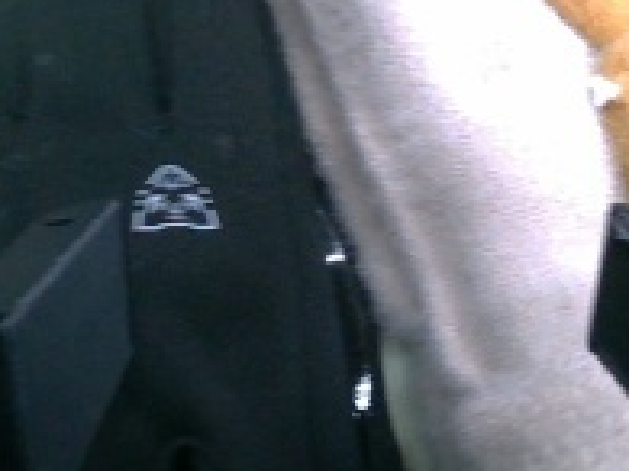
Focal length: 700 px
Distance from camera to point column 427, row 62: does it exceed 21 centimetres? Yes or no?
no
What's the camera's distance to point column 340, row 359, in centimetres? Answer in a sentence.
The range from the camera to point column 340, row 359 is 13.1 centimetres.
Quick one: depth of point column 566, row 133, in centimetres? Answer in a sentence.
Measured from the camera, point column 566, row 133 is 12.4 centimetres away.
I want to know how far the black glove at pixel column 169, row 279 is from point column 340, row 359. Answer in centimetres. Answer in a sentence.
distance from the black glove at pixel column 169, row 279 to point column 340, row 359 is roughly 3.5 centimetres
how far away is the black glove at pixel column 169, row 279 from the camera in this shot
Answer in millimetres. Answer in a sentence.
The range from the camera to the black glove at pixel column 169, row 279 is 123 millimetres.
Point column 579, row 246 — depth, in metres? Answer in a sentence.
Point column 579, row 246 appears at a camera distance of 0.119 metres.
